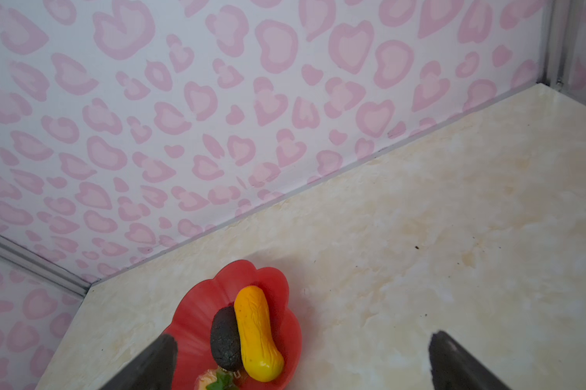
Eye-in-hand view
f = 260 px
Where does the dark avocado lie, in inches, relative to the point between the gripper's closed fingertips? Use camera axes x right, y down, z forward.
[-4.1, 4.8, 10.2]
